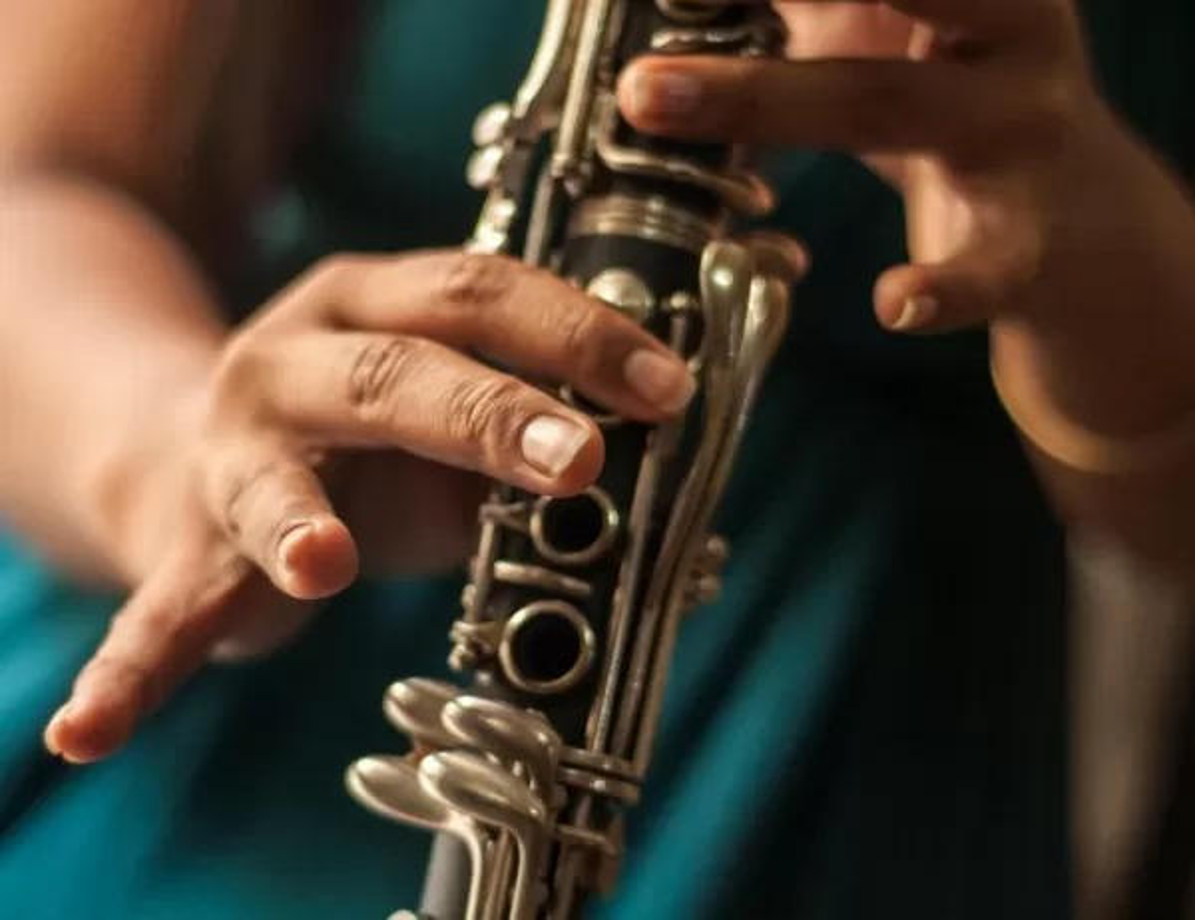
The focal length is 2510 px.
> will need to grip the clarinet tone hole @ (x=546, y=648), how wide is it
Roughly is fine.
around 2 cm
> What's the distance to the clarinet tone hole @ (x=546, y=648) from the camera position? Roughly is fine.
around 50 cm
